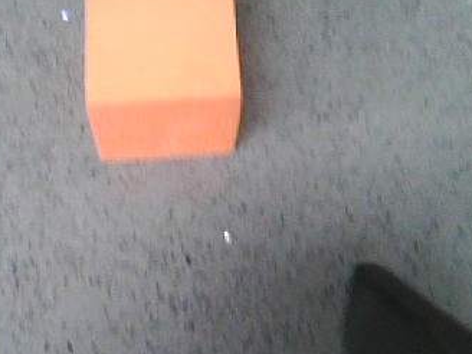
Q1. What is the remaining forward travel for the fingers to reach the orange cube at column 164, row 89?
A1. 0.157 metres.

